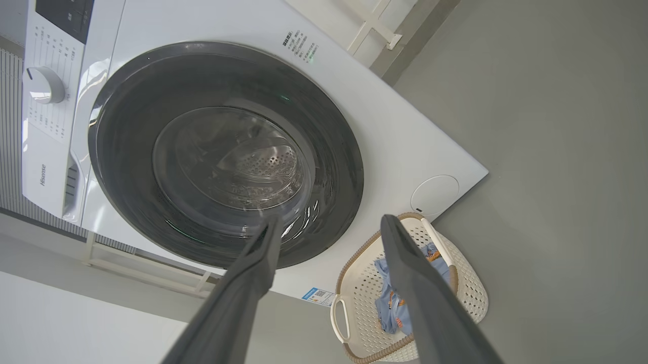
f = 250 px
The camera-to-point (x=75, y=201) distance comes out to 477mm.
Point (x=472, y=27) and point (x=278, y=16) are 817mm apart.
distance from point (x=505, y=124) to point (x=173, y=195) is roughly 756mm
